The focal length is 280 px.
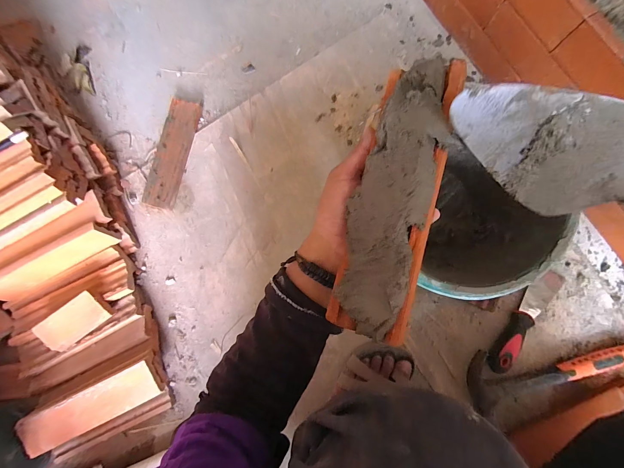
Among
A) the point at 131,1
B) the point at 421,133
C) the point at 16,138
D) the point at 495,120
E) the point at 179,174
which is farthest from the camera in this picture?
the point at 131,1

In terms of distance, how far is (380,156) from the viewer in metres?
0.228

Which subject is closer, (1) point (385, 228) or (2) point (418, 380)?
(1) point (385, 228)

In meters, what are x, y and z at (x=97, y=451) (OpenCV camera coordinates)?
(-0.391, 0.398, 0.514)

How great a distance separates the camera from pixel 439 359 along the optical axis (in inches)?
19.25

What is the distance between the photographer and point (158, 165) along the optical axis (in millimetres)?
560

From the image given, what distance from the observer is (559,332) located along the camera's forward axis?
1.576ft

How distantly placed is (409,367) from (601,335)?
330 millimetres

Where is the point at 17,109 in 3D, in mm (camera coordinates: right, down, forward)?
(-465, -197, 446)

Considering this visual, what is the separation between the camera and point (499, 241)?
41.4 centimetres

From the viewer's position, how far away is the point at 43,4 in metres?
0.657

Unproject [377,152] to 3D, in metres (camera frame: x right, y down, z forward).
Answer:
(0.054, -0.067, 0.232)

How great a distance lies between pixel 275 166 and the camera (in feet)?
1.827

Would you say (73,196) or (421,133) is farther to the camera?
(73,196)

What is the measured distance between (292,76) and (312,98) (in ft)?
0.219

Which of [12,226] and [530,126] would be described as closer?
[530,126]

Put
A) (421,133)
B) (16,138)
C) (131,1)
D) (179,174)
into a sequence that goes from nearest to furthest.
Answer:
(421,133) < (16,138) < (179,174) < (131,1)

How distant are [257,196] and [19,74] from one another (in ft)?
1.496

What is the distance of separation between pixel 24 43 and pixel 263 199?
1.991ft

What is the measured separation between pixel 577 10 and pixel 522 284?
0.370 m

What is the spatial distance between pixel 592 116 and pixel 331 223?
18.3 cm

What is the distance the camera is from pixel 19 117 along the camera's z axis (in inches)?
17.50

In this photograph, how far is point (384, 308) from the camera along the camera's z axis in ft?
0.657
